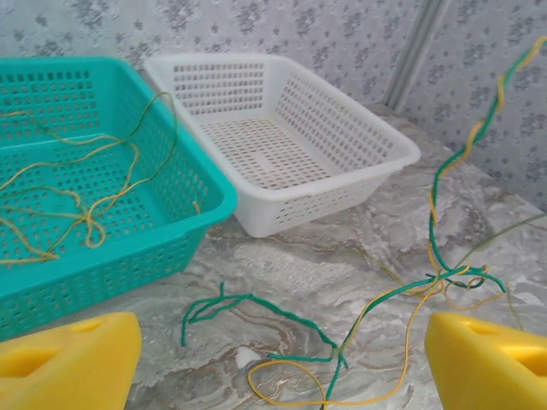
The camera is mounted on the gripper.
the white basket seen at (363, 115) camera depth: 19 inches
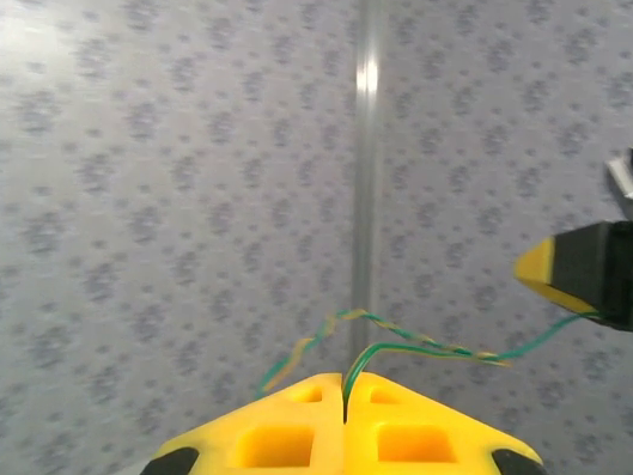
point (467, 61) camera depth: 29 inches
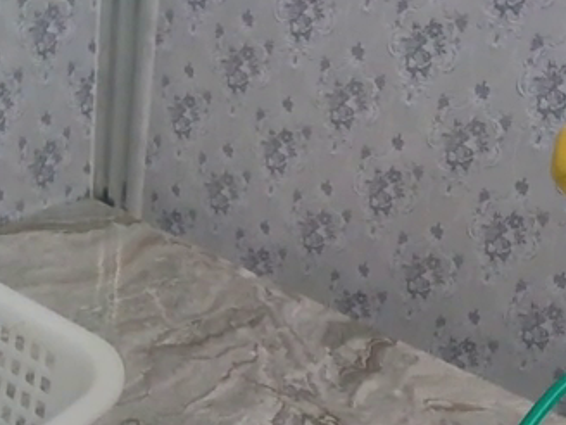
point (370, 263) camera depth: 26 inches
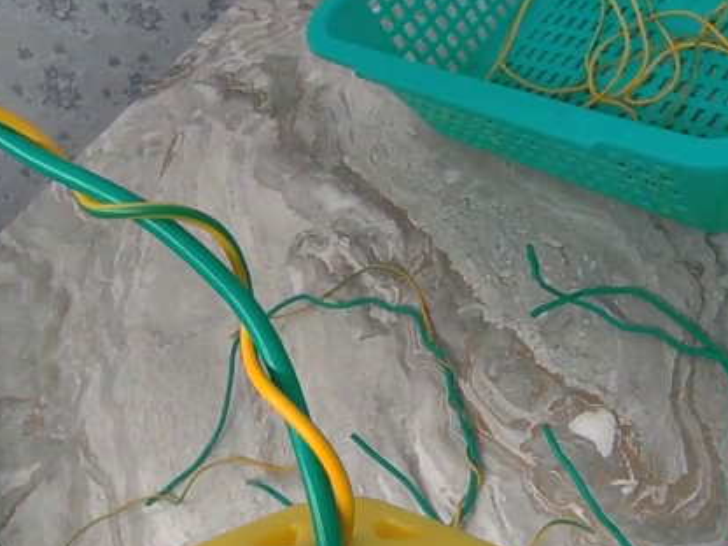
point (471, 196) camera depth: 16 inches
